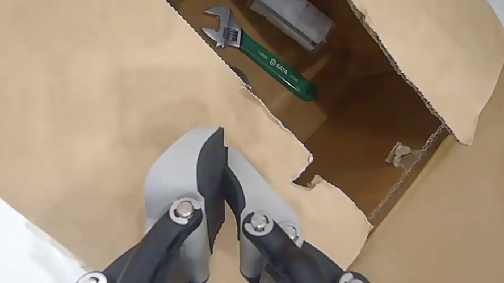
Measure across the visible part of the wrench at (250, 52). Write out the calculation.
Actual size ≈ 14.9 cm
Edges: (205, 11), (303, 100)
Apparent size = √((303 - 205)² + (100 - 11)²) = 132 px
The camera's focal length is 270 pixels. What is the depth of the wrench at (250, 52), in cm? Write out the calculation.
Distance = focal length · actual size / apparent size = 270 · 14.9 / 132 = 30.5 cm
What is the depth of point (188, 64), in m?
0.14
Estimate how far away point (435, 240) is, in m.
0.16
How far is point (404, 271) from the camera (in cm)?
16.0
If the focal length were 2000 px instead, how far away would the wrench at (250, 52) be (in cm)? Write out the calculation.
Distance = focal length · actual size / apparent size = 2000 · 14.9 / 132 = 225.8 cm
